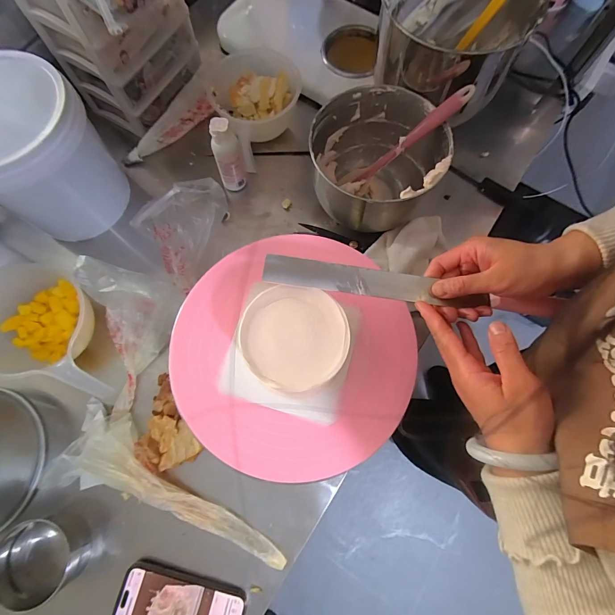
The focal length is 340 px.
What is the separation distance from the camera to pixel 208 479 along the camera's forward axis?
1.563 ft

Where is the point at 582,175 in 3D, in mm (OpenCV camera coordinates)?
(779, -373, 962)

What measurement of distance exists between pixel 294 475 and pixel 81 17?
64.0 centimetres

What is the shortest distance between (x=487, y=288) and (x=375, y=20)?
2.087ft

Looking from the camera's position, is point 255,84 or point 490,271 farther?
point 255,84

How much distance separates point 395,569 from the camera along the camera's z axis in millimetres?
1059

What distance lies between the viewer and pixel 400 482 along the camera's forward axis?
1121mm

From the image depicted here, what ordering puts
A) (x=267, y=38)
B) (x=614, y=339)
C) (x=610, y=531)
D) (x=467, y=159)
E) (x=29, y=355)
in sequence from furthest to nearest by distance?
(x=467, y=159) > (x=267, y=38) > (x=29, y=355) > (x=614, y=339) > (x=610, y=531)

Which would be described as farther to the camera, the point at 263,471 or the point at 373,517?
the point at 373,517

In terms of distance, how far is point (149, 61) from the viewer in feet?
1.873

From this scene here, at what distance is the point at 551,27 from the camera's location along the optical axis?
740mm

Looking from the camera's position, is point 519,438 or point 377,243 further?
point 377,243

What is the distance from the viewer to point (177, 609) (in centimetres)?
42.4

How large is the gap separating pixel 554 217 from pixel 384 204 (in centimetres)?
93.8

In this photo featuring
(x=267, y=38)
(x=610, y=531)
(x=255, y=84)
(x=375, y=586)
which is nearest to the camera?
(x=610, y=531)

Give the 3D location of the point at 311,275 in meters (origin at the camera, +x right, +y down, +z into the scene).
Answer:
(0.004, -0.033, 0.351)

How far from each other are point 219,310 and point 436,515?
1.086 meters

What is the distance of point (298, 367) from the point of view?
1.079ft

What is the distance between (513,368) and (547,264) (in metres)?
0.111

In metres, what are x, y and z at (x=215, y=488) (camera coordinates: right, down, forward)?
(-0.128, 0.253, 0.474)

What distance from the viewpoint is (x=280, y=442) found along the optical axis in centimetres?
38.0

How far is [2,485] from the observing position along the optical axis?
445mm

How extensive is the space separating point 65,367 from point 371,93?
0.584m
